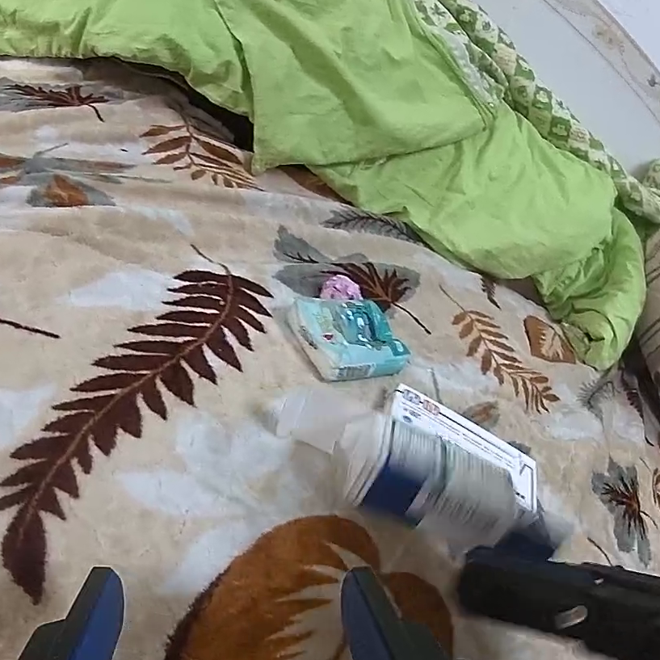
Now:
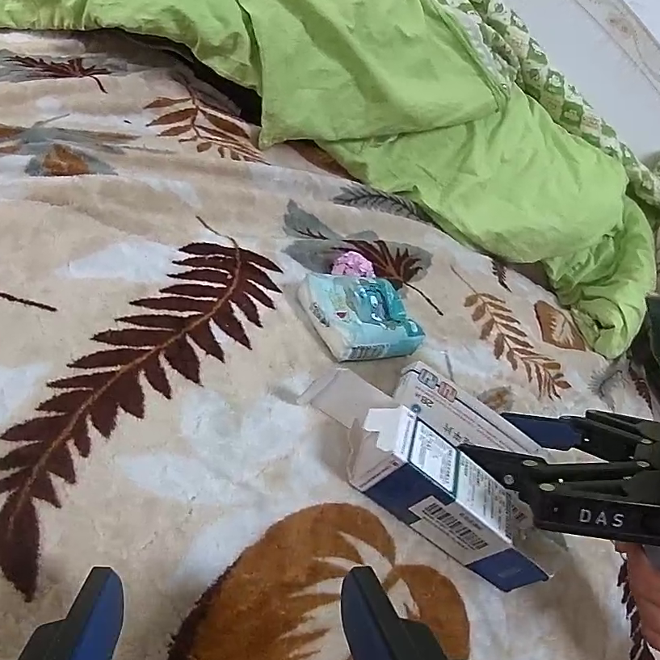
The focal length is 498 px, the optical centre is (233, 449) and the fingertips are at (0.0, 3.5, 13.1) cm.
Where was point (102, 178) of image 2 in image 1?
[100, 209]
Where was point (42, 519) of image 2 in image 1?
[48, 529]
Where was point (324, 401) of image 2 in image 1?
[312, 419]
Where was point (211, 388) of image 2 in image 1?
[204, 409]
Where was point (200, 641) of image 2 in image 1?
[193, 640]
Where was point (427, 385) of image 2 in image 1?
[412, 402]
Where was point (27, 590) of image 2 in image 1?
[35, 593]
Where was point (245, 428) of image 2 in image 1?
[236, 446]
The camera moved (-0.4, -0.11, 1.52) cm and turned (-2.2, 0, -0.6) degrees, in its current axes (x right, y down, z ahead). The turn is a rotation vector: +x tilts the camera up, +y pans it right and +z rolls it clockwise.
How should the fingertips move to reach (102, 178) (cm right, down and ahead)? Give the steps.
Same point in image 1: (100, 209)
Lens distortion: too large to triangulate
Depth ~ 25.6 cm
Right of the camera ~ -7.7 cm
Down from the camera ~ -16.0 cm
From the fingertips = (right, down, depth) - fingertips = (-7.7, -16.0, 25.6) - (0.0, 3.5, 13.1) = (-7.7, -19.5, 12.5) cm
Would the fingertips close on that exact spot? no
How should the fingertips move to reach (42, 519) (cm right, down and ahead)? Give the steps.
Same point in image 1: (48, 529)
Lens distortion: too large to triangulate
Depth ~ 14.7 cm
Right of the camera ~ -6.0 cm
Down from the camera ~ 2.2 cm
From the fingertips = (right, down, depth) - fingertips = (-6.0, 2.2, 14.7) - (0.0, 3.5, 13.1) = (-6.0, -1.3, 1.6) cm
Would the fingertips close on that exact spot? no
